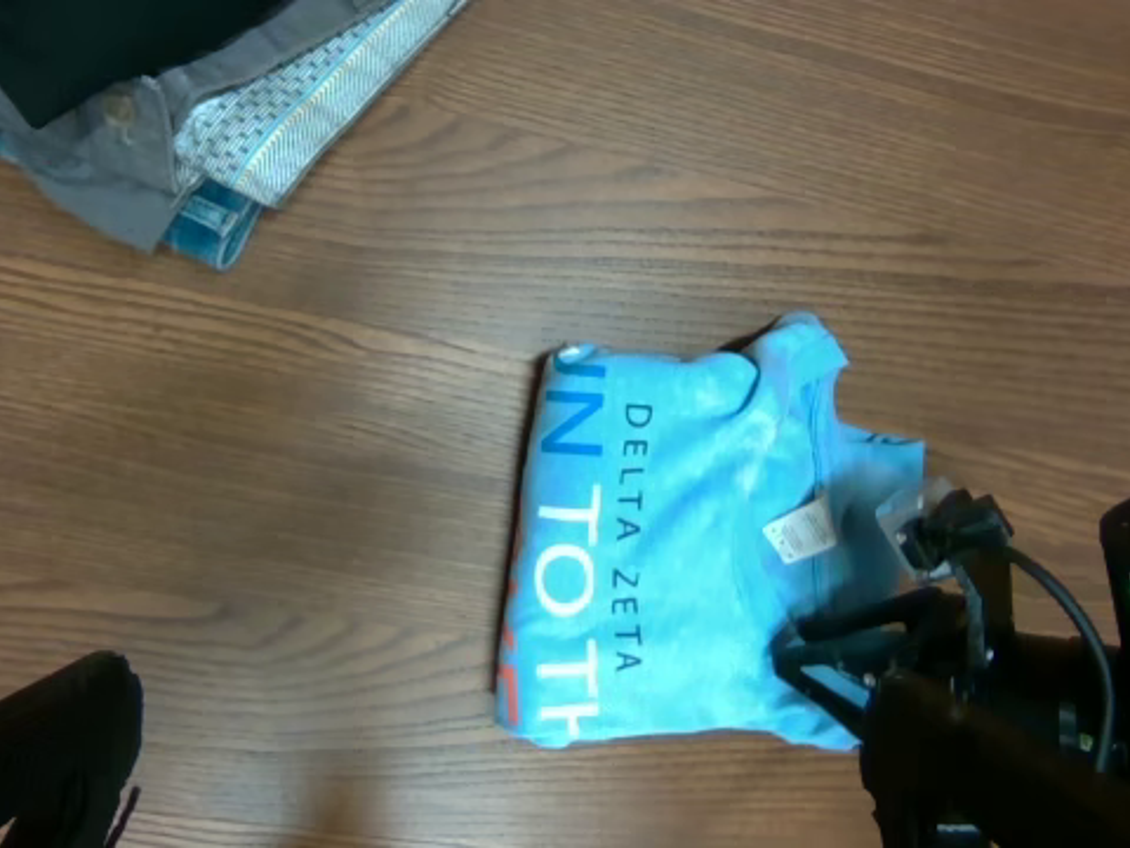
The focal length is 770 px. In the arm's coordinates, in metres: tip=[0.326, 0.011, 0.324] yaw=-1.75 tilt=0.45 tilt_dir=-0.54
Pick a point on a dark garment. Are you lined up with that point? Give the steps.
Dark garment: pixel (62, 48)
Going straight down, the gripper lands at: (401, 465)
Error right in the image ≈ -0.128 m
Error up in the image ≈ 0.164 m
Image right, in the arm's axes = (cos(yaw), sin(yaw)) = (cos(-1.75), sin(-1.75)) = (-0.178, -0.984)
Image up, in the arm's axes = (-sin(yaw), cos(yaw)) = (0.984, -0.178)
Move = error right × image right + error up × image up = -0.128 × (-0.178, -0.984) + 0.164 × (0.984, -0.178) = (0.184, 0.097) m
New position = tip + move = (0.326, 0.011) + (0.184, 0.097) = (0.510, 0.108) m
Distance to move = √(0.184² + 0.097²) = 0.208 m
Lined up (within 0.02 m)? 0.208 ≥ 0.02, so no
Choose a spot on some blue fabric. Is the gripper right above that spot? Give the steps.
Blue fabric: pixel (683, 448)
Going straight down, the gripper lands at: (401, 465)
Error right in the image ≈ 0.146 m
Error up in the image ≈ 0.011 m
Image right, in the arm's axes = (cos(yaw), sin(yaw)) = (cos(-1.75), sin(-1.75)) = (-0.178, -0.984)
Image up, in the arm's axes = (-sin(yaw), cos(yaw)) = (0.984, -0.178)
Move = error right × image right + error up × image up = 0.146 × (-0.178, -0.984) + 0.011 × (0.984, -0.178) = (-0.015, -0.146) m
New position = tip + move = (0.326, 0.011) + (-0.015, -0.146) = (0.311, -0.135) m
Distance to move = √((-0.015)² + (-0.146)²) = 0.147 m
Lined up (within 0.02 m)? 0.147 ≥ 0.02, so no
